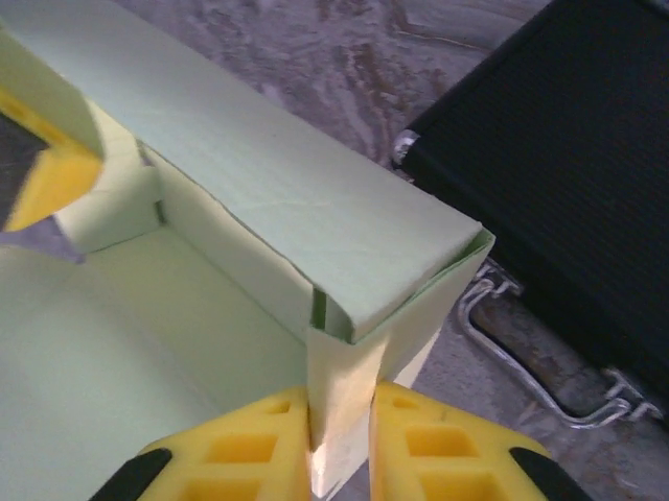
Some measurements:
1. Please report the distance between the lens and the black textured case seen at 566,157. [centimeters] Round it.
The camera is 23 cm from the black textured case seen at 566,157.
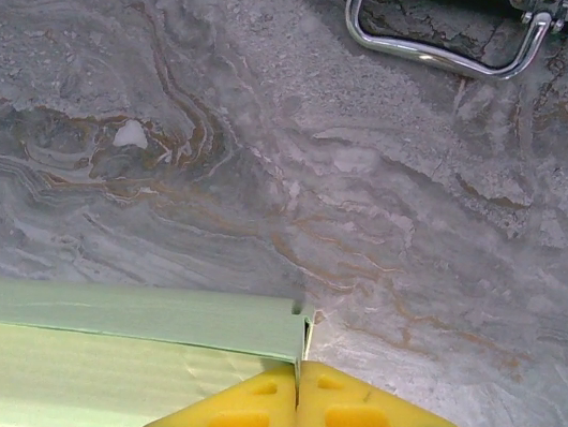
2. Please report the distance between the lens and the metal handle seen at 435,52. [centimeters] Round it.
The camera is 23 cm from the metal handle seen at 435,52.
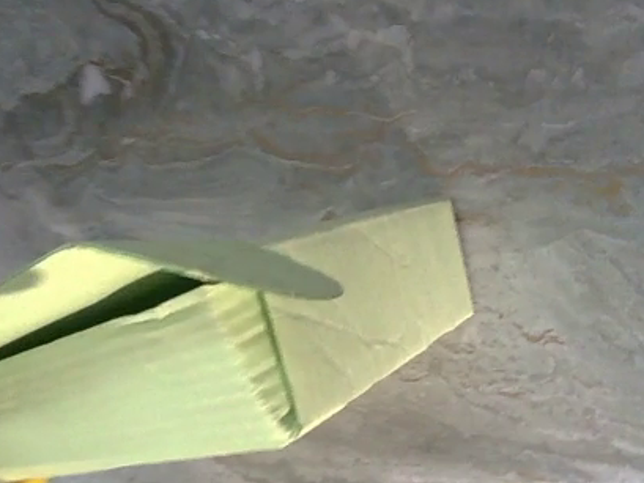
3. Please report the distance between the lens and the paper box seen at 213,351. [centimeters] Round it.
The camera is 12 cm from the paper box seen at 213,351.
